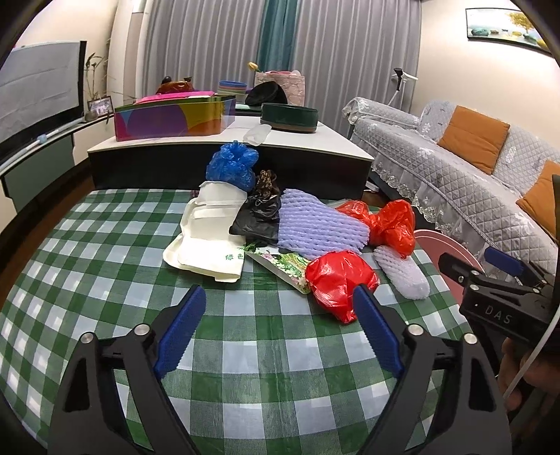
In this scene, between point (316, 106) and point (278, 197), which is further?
point (316, 106)

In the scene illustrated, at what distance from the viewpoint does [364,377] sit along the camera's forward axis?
0.15m

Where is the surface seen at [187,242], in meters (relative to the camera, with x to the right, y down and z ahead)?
(-0.120, 0.018, 0.260)

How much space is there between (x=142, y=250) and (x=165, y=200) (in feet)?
0.43

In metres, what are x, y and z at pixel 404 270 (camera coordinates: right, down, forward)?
(0.158, 0.053, 0.240)

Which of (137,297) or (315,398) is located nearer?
(315,398)

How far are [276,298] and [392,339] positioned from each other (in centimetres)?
16.8

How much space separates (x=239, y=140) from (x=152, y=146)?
0.534 ft

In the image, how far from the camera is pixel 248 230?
0.868ft

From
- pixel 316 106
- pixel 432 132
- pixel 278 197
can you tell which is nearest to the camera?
pixel 278 197

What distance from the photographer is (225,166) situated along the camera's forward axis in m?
0.27

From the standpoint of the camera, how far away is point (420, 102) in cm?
164.9

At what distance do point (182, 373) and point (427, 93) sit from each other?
258.5 cm

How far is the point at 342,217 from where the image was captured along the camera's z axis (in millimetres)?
285

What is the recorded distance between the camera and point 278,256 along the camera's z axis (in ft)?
0.81

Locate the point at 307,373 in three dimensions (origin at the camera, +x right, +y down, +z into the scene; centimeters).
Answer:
(2.3, 12.7, 15.6)

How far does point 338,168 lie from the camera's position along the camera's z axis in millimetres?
372

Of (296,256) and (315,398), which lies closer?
(315,398)

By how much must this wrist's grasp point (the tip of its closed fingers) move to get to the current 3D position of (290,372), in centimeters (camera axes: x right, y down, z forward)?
(0.9, 9.0, 2.5)

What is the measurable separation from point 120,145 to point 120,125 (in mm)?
53

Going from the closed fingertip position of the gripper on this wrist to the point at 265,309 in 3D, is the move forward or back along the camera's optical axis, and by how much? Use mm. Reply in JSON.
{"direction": "forward", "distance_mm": 77}

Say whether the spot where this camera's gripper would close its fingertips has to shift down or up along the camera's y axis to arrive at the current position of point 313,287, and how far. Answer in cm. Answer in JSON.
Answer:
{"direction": "down", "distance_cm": 2.4}

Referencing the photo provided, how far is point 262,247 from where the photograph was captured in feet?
0.85

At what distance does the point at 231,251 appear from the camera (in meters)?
0.26

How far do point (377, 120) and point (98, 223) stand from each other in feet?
6.14

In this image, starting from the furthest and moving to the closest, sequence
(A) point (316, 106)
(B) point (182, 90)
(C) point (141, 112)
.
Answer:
(A) point (316, 106), (B) point (182, 90), (C) point (141, 112)

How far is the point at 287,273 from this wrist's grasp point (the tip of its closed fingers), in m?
0.10
